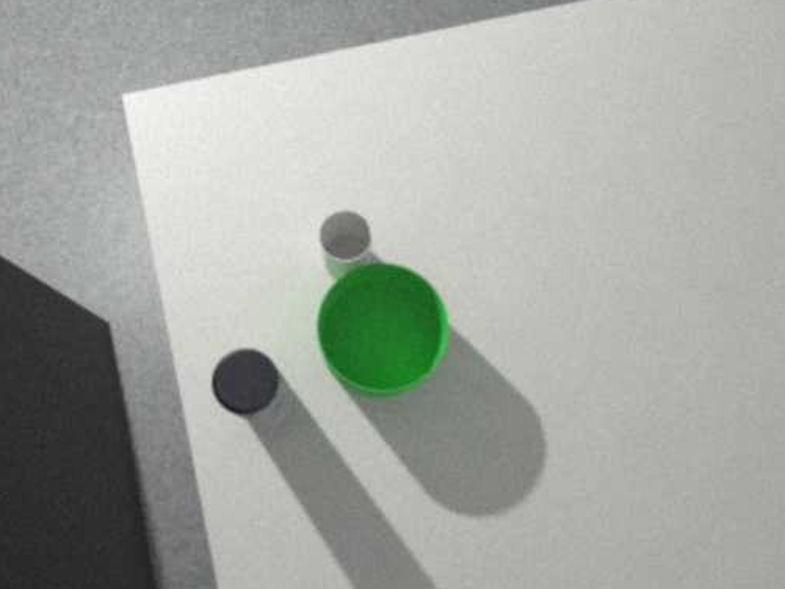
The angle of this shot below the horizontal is 75 deg.
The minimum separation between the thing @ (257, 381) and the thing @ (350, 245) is 4in.
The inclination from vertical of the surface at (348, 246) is 90 deg.
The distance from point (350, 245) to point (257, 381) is 9in.
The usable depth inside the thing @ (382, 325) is 2in.
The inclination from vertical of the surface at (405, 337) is 90 deg.
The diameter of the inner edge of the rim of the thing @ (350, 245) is 2in.
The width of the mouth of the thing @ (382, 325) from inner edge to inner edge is 5in.
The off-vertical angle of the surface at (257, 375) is 90 deg.
